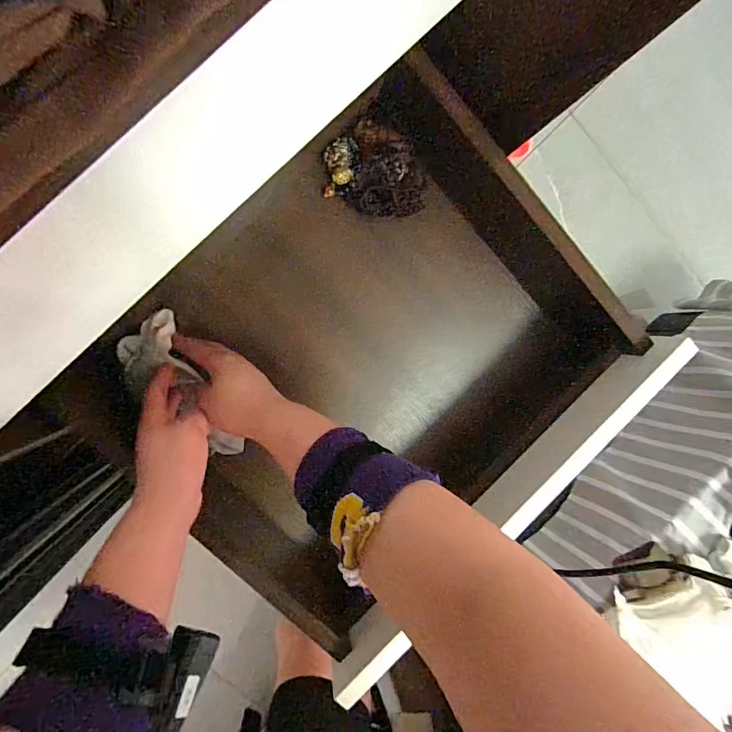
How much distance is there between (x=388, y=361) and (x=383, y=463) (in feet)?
0.81

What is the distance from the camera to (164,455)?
1.153ft

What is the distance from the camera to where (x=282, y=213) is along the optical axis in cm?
49.2

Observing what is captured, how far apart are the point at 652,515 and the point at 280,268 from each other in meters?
0.73

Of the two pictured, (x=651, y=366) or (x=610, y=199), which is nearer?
(x=651, y=366)

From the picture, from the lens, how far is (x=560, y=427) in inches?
18.69

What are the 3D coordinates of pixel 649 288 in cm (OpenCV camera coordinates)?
(88.4, -24.2, 138.8)

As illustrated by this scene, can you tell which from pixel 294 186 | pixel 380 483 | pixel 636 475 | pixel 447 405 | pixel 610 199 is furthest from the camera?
pixel 610 199

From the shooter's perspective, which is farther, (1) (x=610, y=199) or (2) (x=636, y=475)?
(1) (x=610, y=199)

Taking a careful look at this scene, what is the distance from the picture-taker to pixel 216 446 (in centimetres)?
49.4

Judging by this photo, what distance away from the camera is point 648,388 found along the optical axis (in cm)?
42.6

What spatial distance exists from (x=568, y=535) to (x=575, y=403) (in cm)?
49.2

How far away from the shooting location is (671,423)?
2.760 feet

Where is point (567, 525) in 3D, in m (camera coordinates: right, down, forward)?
(0.393, 0.312, 0.871)

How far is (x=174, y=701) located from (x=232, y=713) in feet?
4.34

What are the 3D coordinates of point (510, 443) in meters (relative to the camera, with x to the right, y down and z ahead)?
(0.166, 0.088, 0.509)

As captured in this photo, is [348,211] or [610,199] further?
[610,199]

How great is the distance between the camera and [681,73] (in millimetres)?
1108

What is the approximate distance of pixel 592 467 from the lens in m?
0.90

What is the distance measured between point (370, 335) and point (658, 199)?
3.809 feet

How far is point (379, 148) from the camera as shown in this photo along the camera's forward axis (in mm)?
479

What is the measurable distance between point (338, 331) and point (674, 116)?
3.973ft

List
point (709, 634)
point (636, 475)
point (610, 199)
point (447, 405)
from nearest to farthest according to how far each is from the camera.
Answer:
point (447, 405), point (709, 634), point (636, 475), point (610, 199)
